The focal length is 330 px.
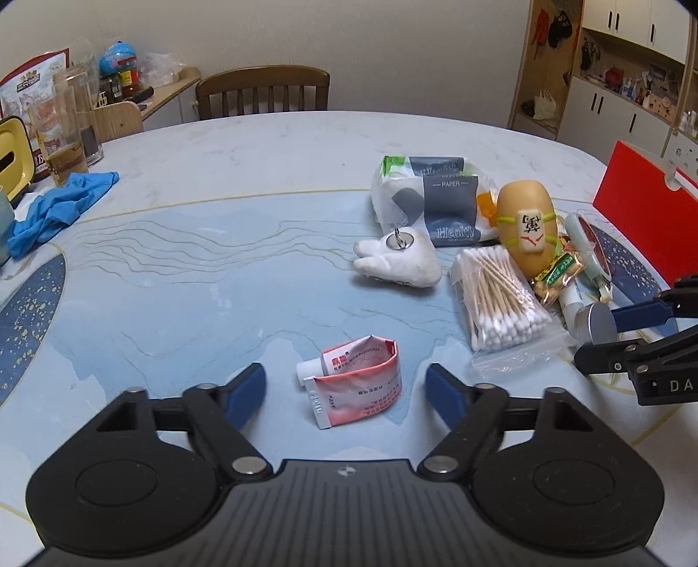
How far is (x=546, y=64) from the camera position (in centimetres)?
194.9

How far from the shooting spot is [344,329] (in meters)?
0.188

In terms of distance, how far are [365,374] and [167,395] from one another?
4.15 inches

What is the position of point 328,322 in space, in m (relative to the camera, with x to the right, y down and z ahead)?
(-0.010, 0.018, 0.191)

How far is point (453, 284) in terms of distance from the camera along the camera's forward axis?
0.697ft

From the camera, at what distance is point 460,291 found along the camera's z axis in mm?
203

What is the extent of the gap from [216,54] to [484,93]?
105.1 cm

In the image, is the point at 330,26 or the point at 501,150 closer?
the point at 501,150

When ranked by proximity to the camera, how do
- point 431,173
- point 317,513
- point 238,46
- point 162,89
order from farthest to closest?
point 238,46 > point 162,89 > point 431,173 > point 317,513

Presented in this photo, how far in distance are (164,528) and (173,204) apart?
0.308 meters

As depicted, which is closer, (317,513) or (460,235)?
(317,513)

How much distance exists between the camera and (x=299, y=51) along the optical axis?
89.3 cm

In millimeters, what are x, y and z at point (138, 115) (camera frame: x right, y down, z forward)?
(-393, -333, 459)

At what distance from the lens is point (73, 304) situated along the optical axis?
18.6cm

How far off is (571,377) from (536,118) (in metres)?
3.074

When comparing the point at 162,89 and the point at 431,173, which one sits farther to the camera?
the point at 162,89

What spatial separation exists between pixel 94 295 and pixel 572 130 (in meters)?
2.853

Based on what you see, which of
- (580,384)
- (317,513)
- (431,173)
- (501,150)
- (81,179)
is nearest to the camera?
(317,513)

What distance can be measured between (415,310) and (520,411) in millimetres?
118

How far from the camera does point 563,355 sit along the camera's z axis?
17.7 cm

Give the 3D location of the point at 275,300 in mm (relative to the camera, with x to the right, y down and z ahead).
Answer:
(-43, 6, 201)

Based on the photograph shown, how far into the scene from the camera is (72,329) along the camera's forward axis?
0.170 meters

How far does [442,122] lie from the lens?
517 millimetres
